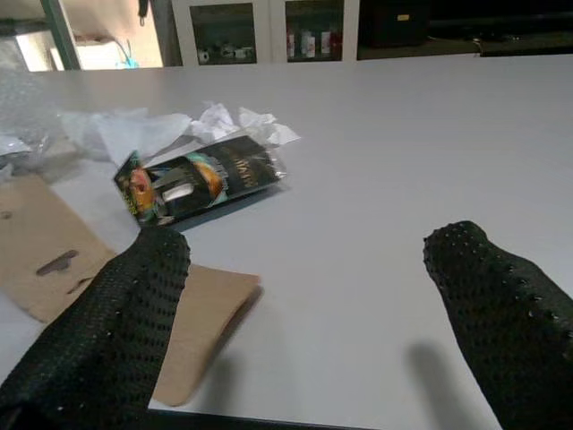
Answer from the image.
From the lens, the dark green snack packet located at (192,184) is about 212 millimetres away.
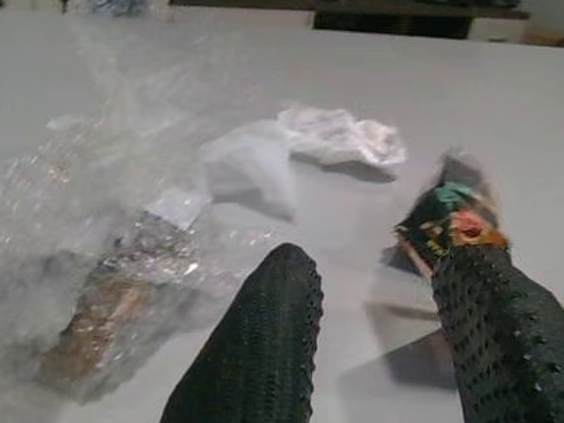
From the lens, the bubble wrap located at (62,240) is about 191 millimetres away.
